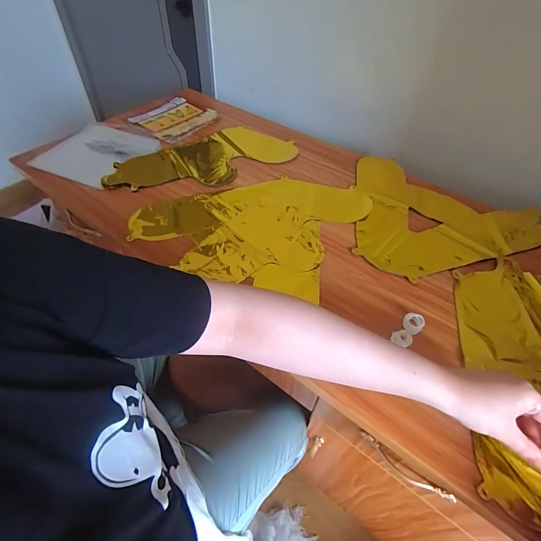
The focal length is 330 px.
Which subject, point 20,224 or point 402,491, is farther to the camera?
point 402,491

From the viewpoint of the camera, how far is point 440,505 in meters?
0.485

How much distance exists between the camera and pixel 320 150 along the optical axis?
2.749 ft

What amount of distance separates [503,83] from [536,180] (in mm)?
246

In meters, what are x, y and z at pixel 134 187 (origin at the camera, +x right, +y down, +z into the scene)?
(-0.284, -0.172, 0.688)

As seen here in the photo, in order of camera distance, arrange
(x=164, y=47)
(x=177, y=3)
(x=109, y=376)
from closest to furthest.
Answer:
(x=109, y=376), (x=177, y=3), (x=164, y=47)

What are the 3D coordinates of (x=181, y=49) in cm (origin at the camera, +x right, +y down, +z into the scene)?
(-32.2, -80.4, 119.9)

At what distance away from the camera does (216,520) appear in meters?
0.500

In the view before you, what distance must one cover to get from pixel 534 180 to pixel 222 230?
0.783 m

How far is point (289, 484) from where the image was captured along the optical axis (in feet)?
3.234

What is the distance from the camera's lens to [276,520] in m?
0.928

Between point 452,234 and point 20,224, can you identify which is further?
point 452,234

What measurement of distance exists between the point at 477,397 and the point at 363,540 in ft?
2.861

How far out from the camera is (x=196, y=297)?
0.343 meters

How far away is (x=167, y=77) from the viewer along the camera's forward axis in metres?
1.358

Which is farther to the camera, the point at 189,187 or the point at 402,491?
the point at 189,187

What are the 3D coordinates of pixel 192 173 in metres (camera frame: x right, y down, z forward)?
(-0.178, -0.221, 0.755)

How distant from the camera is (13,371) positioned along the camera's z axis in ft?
0.692

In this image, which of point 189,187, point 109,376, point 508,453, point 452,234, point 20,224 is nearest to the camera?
point 20,224

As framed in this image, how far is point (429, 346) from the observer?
18.62 inches

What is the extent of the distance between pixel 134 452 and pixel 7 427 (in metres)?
0.133

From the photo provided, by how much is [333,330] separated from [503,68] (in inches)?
31.21

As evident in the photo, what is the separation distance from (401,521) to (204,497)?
39.5cm
